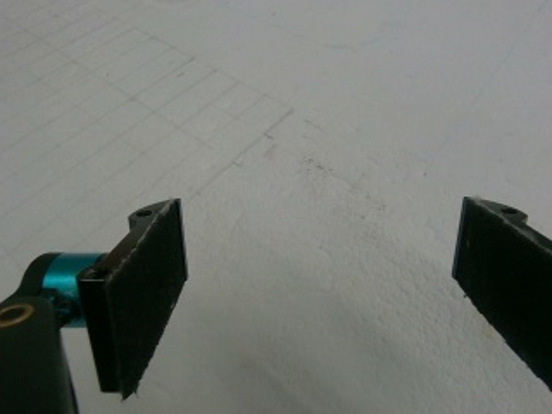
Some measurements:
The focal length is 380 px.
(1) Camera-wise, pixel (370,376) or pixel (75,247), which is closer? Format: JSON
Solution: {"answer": "pixel (370,376)"}
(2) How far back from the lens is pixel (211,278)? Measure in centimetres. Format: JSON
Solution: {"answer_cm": 14.8}
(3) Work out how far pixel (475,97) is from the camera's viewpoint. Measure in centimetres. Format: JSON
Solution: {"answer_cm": 20.7}
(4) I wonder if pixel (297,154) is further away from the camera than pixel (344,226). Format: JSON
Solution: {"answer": true}
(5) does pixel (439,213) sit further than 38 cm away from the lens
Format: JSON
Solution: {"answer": false}
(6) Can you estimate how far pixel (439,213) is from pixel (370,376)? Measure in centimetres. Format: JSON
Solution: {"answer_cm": 7.7}
